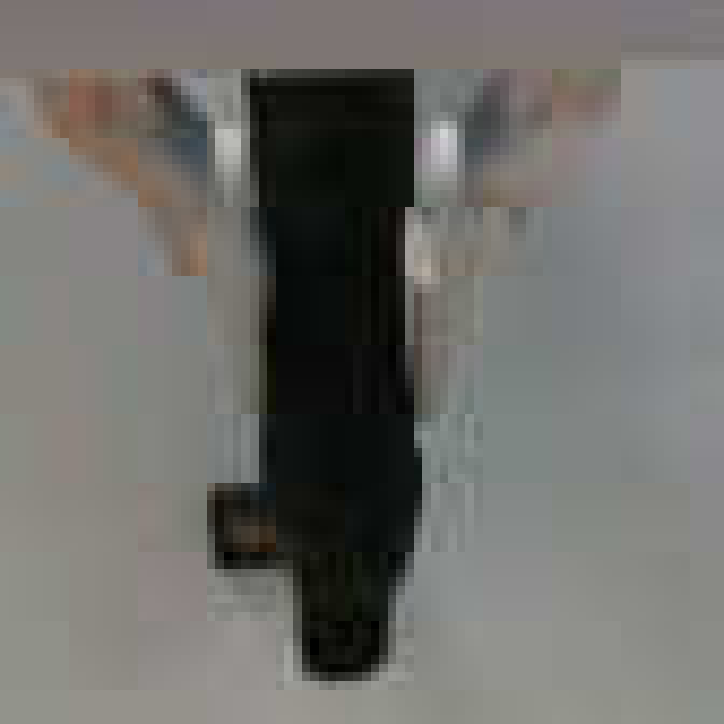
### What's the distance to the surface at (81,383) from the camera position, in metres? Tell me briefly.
Along the camera's viewing axis, the surface at (81,383) is 0.339m out.

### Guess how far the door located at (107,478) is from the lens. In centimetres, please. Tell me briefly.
The range from the camera to the door located at (107,478) is 33.5cm.

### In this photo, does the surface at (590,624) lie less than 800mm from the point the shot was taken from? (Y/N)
Y

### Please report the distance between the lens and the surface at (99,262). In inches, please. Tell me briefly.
The range from the camera to the surface at (99,262) is 13.6in.

